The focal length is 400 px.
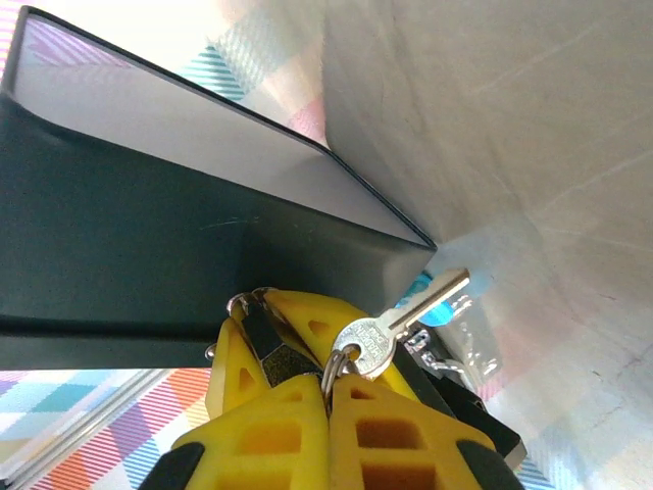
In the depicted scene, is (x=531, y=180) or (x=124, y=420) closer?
(x=531, y=180)

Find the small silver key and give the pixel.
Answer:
(405, 323)

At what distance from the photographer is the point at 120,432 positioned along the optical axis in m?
0.876

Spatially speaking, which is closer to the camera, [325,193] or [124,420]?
[325,193]

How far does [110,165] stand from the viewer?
92 mm

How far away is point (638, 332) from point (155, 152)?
12.2 cm

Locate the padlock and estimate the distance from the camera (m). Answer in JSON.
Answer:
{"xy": [263, 344], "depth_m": 0.111}

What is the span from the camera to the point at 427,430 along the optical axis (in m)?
0.065

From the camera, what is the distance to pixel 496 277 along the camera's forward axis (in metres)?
0.152

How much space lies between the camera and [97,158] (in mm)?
90

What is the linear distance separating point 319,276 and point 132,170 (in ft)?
0.250

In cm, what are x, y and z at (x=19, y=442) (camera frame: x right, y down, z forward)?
(-67.3, 43.7, 88.6)

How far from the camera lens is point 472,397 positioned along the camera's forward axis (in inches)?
6.03

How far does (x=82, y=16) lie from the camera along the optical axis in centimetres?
36.4

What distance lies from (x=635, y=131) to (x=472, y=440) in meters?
0.051

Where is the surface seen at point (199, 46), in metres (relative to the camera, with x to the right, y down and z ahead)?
(-0.135, -0.221, 0.440)

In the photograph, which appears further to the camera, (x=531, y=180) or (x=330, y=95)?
(x=330, y=95)

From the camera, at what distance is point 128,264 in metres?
0.110

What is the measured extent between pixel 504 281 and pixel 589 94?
0.100 metres
